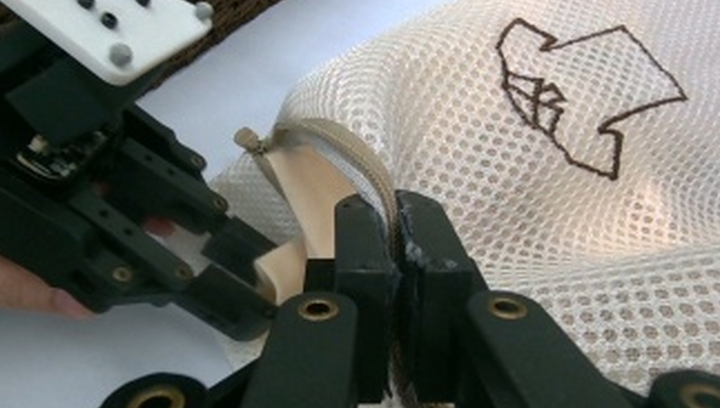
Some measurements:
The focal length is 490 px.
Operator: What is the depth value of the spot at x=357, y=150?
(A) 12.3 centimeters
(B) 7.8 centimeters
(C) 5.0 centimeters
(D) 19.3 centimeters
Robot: (A) 12.3 centimeters
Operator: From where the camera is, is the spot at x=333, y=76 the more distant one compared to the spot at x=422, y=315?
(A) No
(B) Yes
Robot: (B) Yes
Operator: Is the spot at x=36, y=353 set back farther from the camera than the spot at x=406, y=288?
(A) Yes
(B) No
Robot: (A) Yes
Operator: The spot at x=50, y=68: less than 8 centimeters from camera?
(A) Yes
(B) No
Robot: (B) No
